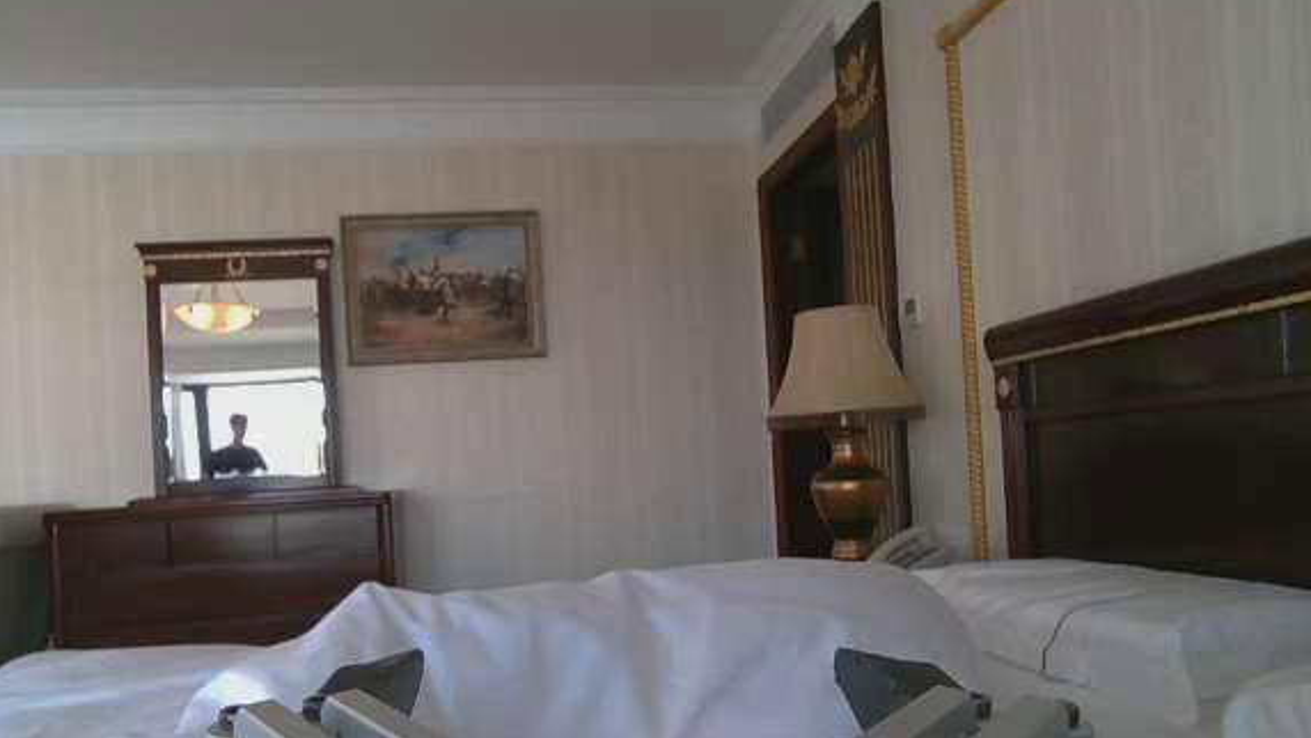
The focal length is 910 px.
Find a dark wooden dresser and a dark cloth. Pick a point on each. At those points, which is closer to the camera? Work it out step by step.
Dark wooden dresser: at (189, 569), depth ≈ 305.1 cm
Dark cloth: at (234, 459), depth ≈ 350.0 cm
Compare the depths: 305.1 < 350.0
Closer: dark wooden dresser
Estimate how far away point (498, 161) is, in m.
3.69
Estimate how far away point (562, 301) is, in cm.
371.1
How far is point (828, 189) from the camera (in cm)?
346.1
